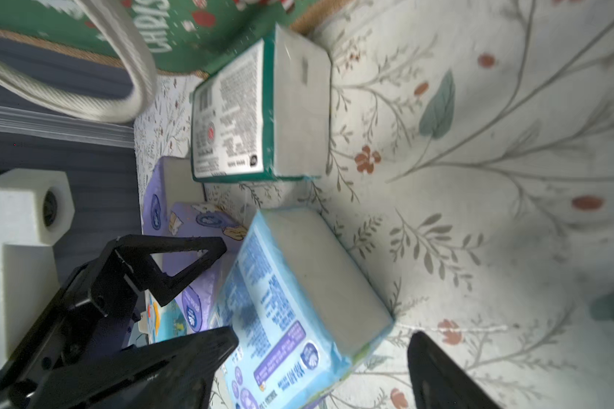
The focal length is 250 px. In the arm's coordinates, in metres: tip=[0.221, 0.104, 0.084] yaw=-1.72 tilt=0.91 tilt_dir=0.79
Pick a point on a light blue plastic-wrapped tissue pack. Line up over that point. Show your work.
Light blue plastic-wrapped tissue pack: at (302, 307)
Where the gripper would land: (407, 298)
Offset right in the image ~ -0.027 m
Offset up in the image ~ 0.003 m
Image right, in the arm's axes = (cos(yaw), sin(yaw)) = (cos(-1.72), sin(-1.72)) = (-0.149, -0.989)
Image up, in the arm's axes = (-sin(yaw), cos(yaw)) = (0.989, -0.149)
Move = offset right * image right + offset up * image up = -0.027 * (-0.149, -0.989) + 0.003 * (0.989, -0.149) = (0.007, 0.026) m
Target = tip + move = (0.221, 0.104) + (0.007, 0.026) = (0.228, 0.130) m
Length of the move = sqrt(0.007**2 + 0.026**2) = 0.027 m
Lined up to begin with (within 0.02 m)? 0.027 >= 0.02, so no
